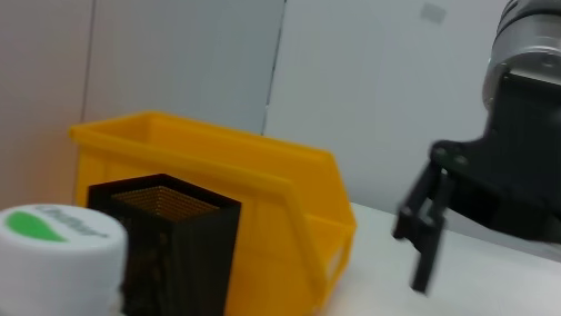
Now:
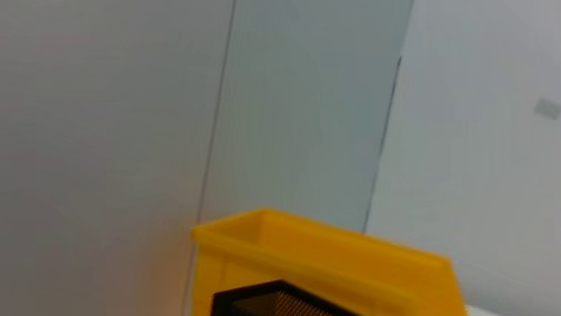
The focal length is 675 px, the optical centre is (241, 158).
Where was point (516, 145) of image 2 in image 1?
[402, 50]
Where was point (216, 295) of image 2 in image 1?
[91, 187]
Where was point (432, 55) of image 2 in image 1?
out of view
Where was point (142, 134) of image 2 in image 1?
[10, 28]
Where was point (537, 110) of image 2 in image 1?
[421, 15]
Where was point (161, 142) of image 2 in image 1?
[33, 39]
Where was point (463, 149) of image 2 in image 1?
[353, 56]
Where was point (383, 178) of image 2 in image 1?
[278, 88]
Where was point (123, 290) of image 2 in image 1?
[1, 196]
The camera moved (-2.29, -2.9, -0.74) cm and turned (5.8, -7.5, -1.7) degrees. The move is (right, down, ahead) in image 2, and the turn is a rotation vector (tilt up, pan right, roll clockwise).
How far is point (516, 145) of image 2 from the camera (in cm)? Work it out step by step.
In image 1: (402, 50)
Lens distortion: small
With the camera's turn undone = (402, 50) rotated by (-5.8, 7.5, 1.7) degrees = (499, 123)
Parallax in y = 123 − 145 = -22 px
Pixels from centre = 123 − 158 = -35 px
Depth = (focal length × move down − pixels from centre × move ahead) / parallax = (675 × (-2.9) − (-35) × (-0.74)) / (-22) = (-1957.5 − 25.9) / (-22) = -1983.4 / (-22) = 90.2 cm
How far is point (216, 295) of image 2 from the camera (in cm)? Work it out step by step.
In image 1: (91, 187)
Lens distortion: small
With the camera's turn undone = (91, 187) rotated by (-5.8, 7.5, 1.7) degrees = (179, 252)
Parallax in y = 252 − 295 = -43 px
Pixels from centre = 252 − 158 = 94 px
Depth = (focal length × move down − pixels from centre × move ahead) / parallax = (675 × (-2.9) − 94 × (-0.74)) / (-43) = (-1957.5 − (-69.56)) / (-43) = -1887.94 / (-43) = 43.9 cm
